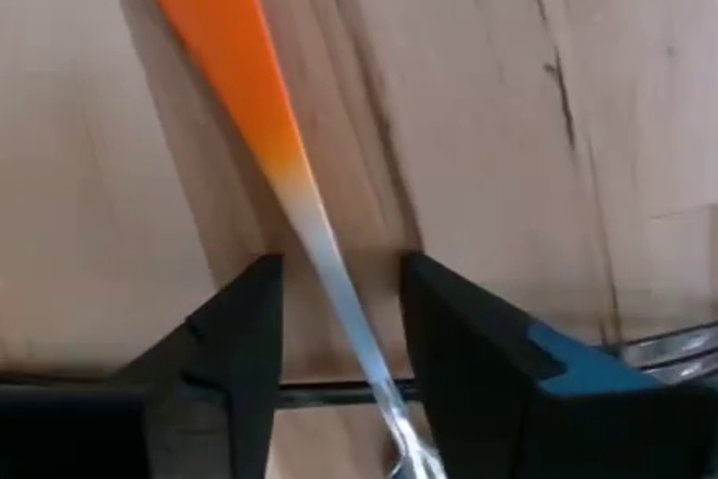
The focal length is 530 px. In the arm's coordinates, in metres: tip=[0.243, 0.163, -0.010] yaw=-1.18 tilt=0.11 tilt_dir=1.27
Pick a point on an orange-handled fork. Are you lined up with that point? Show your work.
Orange-handled fork: at (238, 69)
Spot straight below the gripper: (348, 273)
Gap right in the picture ≈ -0.021 m
Gap up in the picture ≈ 0.042 m
Picture right, in the arm's axes = (cos(yaw), sin(yaw)) = (cos(-1.18), sin(-1.18)) = (0.381, -0.925)
Picture up, in the arm's axes = (-sin(yaw), cos(yaw)) = (0.925, 0.381)
Move = gap right × picture right + gap up × picture up = -0.021 × (0.381, -0.925) + 0.042 × (0.925, 0.381) = (0.031, 0.035) m
Target = tip + move = (0.243, 0.163) + (0.031, 0.035) = (0.274, 0.198) m
Length of the move = √(0.031² + 0.035²) = 0.047 m
Lined up (within 0.02 m)? 0.047 ≥ 0.02, so no
